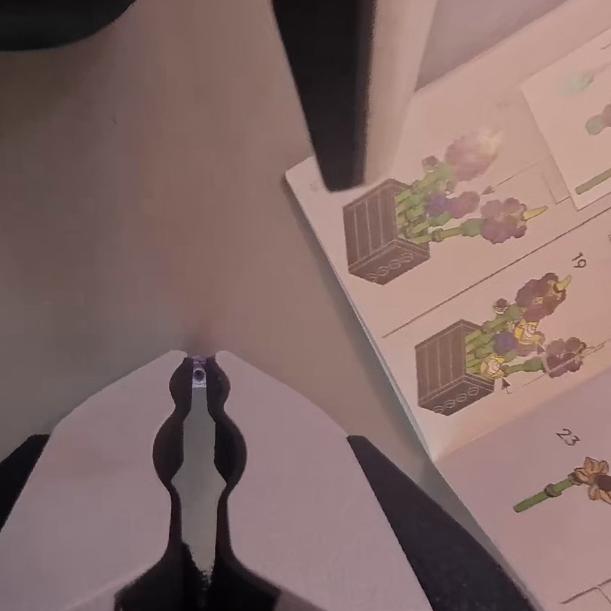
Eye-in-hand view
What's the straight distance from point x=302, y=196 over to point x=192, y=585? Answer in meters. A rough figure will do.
0.13
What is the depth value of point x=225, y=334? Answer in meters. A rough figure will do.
0.15
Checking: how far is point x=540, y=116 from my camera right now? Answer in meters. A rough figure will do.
0.16
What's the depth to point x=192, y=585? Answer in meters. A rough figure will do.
0.15
